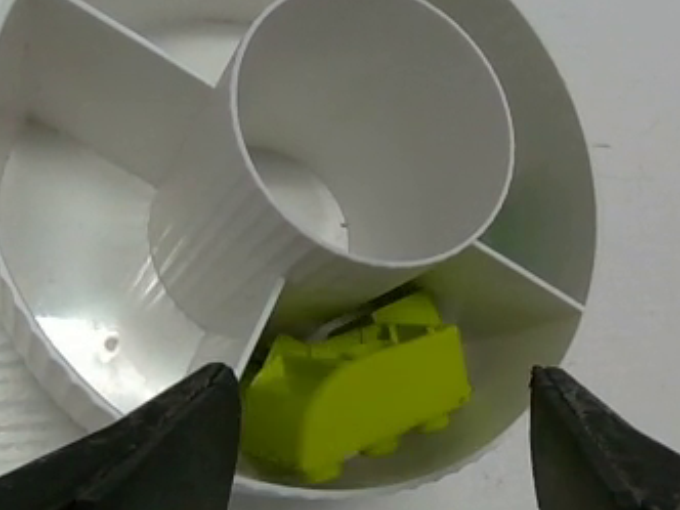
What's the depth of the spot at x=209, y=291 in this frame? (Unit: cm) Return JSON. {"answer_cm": 20.3}
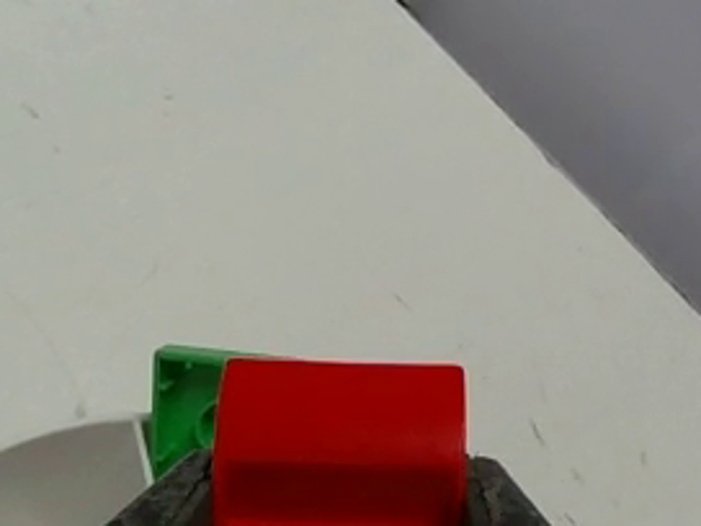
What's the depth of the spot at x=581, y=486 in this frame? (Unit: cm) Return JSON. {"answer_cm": 41.6}
